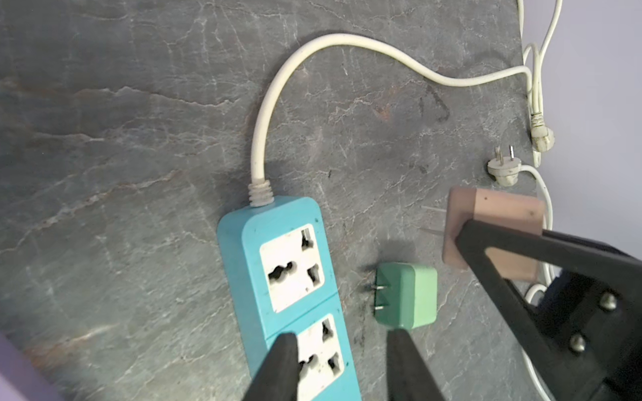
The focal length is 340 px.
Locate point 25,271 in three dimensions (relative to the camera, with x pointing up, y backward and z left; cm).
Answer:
(-2.5, -14.4, 11.8)

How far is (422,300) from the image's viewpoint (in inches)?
10.04

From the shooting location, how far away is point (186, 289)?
18.2cm

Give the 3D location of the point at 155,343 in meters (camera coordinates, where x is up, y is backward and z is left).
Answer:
(-0.063, -0.174, 0.078)

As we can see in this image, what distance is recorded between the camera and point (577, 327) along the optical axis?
0.483 ft

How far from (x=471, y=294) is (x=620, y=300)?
0.727 ft

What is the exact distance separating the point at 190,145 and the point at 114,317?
0.268 ft

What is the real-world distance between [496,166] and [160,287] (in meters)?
0.34

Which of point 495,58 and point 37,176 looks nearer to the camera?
point 37,176

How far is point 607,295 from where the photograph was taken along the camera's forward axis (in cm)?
13.9

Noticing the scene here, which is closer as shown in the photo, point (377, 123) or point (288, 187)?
point (288, 187)

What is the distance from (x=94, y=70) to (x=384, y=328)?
9.51 inches

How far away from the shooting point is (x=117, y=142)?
0.527 ft

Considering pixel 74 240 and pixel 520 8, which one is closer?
pixel 74 240

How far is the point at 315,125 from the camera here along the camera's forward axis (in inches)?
9.01

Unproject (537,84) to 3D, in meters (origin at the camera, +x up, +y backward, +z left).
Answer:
(0.147, -0.428, -0.292)

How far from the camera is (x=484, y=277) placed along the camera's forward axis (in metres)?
0.17

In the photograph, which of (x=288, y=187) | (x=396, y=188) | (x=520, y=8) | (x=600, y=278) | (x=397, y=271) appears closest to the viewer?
(x=600, y=278)

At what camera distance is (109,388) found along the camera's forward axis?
16.3 centimetres

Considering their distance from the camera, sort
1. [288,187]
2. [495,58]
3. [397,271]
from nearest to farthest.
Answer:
[288,187], [397,271], [495,58]

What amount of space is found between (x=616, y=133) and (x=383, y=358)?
1.451 ft

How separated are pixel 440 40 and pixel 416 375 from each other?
1.065ft

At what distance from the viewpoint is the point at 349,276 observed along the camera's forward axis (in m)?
0.25
